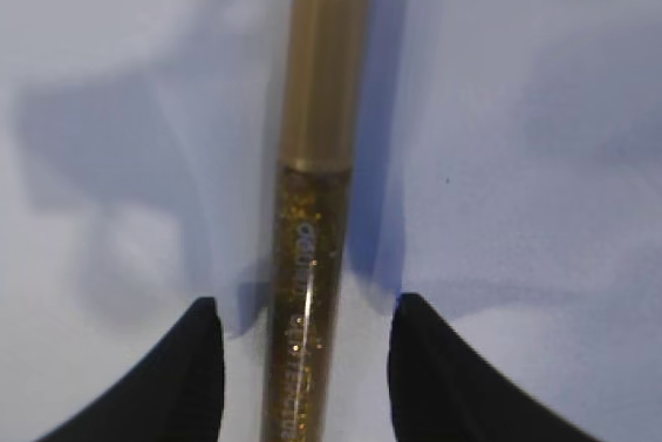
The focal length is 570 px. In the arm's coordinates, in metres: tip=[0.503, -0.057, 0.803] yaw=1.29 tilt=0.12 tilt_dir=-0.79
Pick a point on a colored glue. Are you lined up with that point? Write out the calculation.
Colored glue: pixel (313, 226)
Going straight down, the gripper lands at: (303, 311)
Offset right in the image ≈ 0.002 m
Offset up in the image ≈ 0.023 m
Image right, in the arm's axes = (cos(yaw), sin(yaw)) = (cos(1.29), sin(1.29)) = (0.277, 0.961)
Image up, in the arm's axes = (-sin(yaw), cos(yaw)) = (-0.961, 0.277)
Move = offset right × image right + offset up × image up = 0.002 × (0.277, 0.961) + 0.023 × (-0.961, 0.277) = (-0.022, 0.008) m
Goal = tip + move = (0.503, -0.057) + (-0.022, 0.008) = (0.481, -0.049) m
Length of the move = √((-0.022)² + 0.008²) = 0.023 m
Lined up (within 0.02 m)? 0.023 ≥ 0.02, so no
